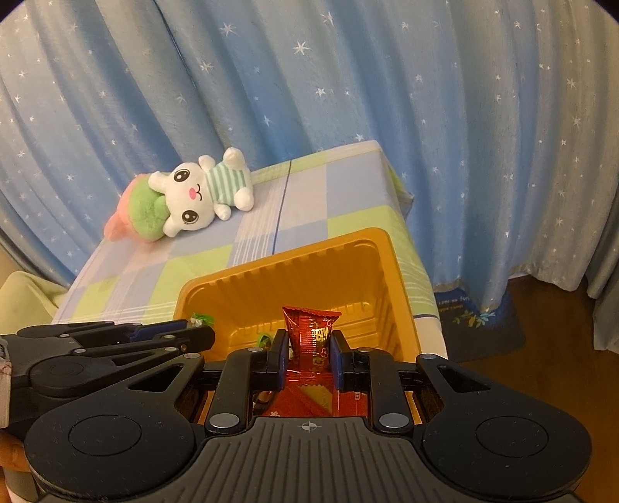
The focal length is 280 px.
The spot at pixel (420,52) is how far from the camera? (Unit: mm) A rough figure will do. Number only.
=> 459
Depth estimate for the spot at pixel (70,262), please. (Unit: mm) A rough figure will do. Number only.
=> 1031
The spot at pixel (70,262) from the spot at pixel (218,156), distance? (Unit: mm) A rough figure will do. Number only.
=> 1025
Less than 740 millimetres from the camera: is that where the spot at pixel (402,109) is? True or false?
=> True
